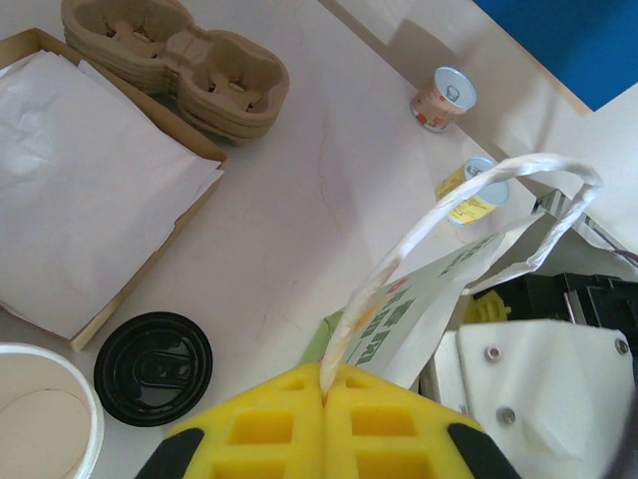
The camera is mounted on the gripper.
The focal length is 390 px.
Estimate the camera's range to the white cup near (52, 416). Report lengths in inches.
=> 10.6 inches
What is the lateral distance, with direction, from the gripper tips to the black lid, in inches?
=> 5.6 inches to the left
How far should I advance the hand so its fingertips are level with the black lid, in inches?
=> 7.1 inches
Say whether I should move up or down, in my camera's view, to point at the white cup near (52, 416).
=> Down
